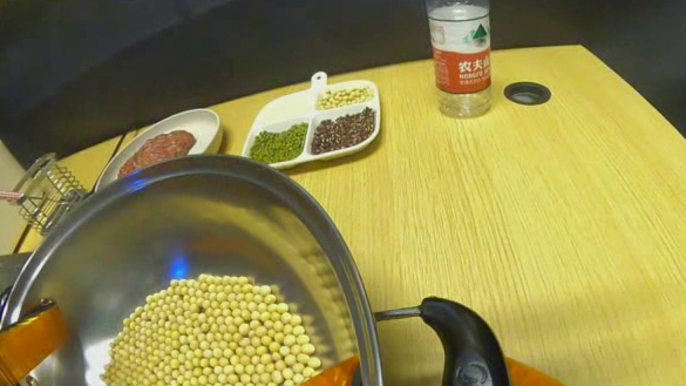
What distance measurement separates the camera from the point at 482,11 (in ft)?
0.95

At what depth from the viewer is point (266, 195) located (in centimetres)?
18.0

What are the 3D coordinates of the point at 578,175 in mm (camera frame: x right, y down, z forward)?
(194, -19, 269)

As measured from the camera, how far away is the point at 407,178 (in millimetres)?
329

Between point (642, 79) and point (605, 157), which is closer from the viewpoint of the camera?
point (605, 157)

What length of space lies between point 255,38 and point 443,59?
29.5cm

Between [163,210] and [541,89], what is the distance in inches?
15.89

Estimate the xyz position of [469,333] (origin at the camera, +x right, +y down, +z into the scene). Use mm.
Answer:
(37, 49, 103)

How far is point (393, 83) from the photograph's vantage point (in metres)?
0.48

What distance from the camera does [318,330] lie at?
0.18 m

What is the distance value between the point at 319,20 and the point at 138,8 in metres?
0.29

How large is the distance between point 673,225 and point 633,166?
3.12 inches

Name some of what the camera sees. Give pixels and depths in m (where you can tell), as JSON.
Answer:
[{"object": "water bottle", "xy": [459, 29]}, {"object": "pot", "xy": [184, 234], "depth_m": 0.230}, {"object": "wooden table", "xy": [606, 245], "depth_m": 0.213}]

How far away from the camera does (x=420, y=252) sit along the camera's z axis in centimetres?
26.6

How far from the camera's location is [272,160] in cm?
39.4

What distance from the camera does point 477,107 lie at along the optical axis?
363mm

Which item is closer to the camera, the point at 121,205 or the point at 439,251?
the point at 121,205

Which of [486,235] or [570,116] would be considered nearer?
[486,235]
